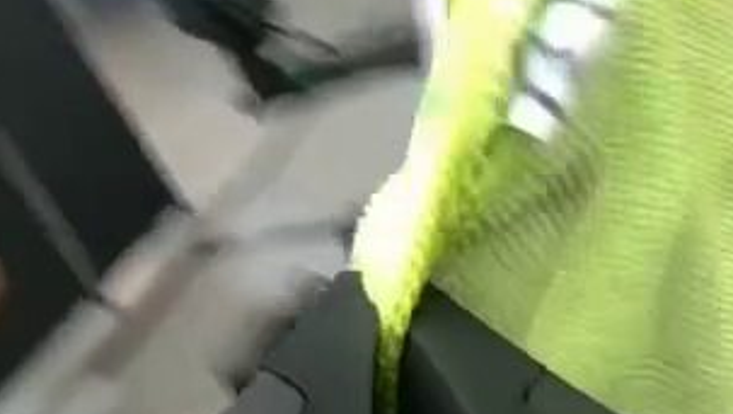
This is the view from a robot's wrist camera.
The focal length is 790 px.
Looking through the camera, the spot at [180, 182] is about 11 ft away.
